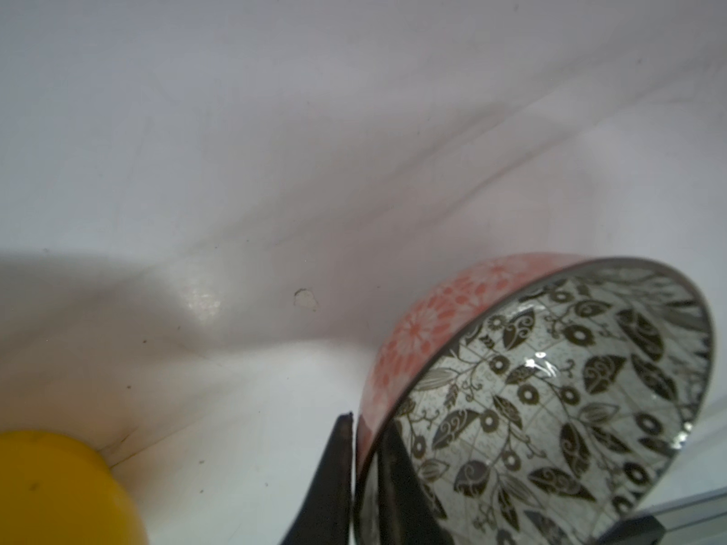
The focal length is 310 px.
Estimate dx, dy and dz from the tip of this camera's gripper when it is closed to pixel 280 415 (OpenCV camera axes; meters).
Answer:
(-0.033, 0.009, 0.032)

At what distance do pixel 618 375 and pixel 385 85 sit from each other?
135mm

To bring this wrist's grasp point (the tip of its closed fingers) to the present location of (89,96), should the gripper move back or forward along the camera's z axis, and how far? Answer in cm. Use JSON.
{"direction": "back", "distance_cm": 2.2}

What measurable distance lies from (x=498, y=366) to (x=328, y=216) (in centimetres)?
9.7

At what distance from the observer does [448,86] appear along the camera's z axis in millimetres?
96

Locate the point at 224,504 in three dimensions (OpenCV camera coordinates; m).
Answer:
(-0.061, 0.095, 0.137)

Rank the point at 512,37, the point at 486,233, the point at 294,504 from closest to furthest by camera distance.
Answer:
the point at 512,37
the point at 486,233
the point at 294,504

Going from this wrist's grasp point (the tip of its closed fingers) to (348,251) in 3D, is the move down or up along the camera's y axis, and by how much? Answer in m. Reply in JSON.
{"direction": "up", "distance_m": 0.053}

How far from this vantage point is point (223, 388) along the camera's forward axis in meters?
0.12

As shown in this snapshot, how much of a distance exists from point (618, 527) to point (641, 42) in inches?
12.72

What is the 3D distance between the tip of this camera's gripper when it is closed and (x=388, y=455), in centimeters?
2.2

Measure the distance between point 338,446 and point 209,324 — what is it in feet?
0.19

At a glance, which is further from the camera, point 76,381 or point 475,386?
point 475,386

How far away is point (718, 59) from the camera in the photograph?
4.74 inches

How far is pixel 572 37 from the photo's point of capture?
0.10 metres

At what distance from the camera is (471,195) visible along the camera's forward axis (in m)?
0.11

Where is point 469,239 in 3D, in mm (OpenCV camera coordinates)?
(42, -13, 121)

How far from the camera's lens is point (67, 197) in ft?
0.26

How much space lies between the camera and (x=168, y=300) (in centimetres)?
9.8

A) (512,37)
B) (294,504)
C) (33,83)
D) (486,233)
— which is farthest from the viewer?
(294,504)

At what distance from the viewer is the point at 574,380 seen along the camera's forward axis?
5.10 inches

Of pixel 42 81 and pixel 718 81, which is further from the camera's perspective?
pixel 718 81

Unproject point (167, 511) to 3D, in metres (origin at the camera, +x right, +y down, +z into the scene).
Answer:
(-0.081, 0.093, 0.130)

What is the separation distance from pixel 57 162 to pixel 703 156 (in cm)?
24.1

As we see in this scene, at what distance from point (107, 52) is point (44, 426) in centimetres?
11.2

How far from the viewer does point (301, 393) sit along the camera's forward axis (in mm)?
127

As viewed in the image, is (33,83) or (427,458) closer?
(33,83)
